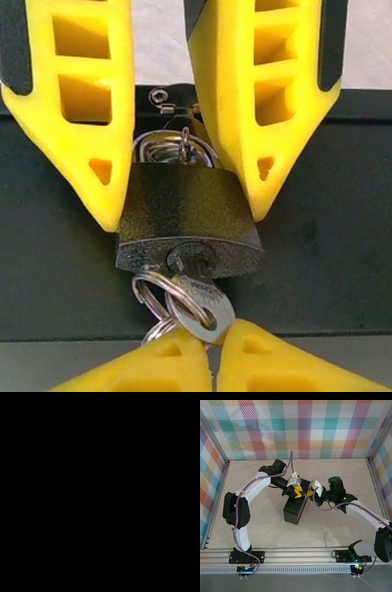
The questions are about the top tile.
1. How much space is there between your fingertips and the padlock seen at 190,231 (cm)?
about 2.5 centimeters
2. From the wrist camera view, how far is the keyhole seen at 190,263 from the fingertips (cm)?
about 1.9 centimeters
3. Report the key seen at 203,305's offset above or below the gripper's aim line in the gripper's frame. I need it in cm.
up 0.8 centimeters
4. From the jaws, how far left or right is the key seen at 203,305 (cm)?
left 0.2 centimeters
